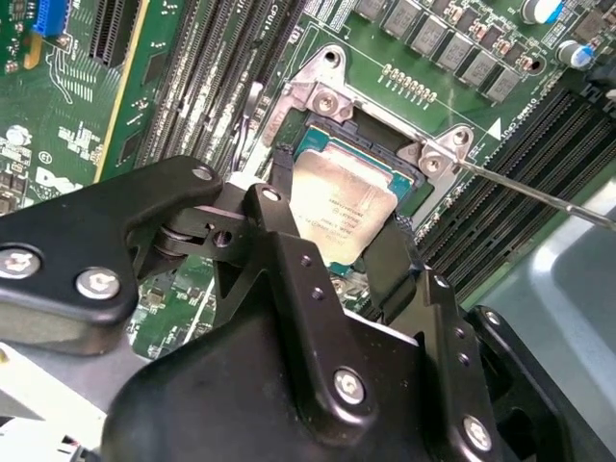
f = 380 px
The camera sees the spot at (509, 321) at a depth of 16.6 cm.
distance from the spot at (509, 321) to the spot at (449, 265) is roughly 3.5 cm
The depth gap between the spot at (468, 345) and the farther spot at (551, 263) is 7.3 cm.
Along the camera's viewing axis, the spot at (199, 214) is 10.2 cm out.
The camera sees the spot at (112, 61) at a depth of 12.4 cm.
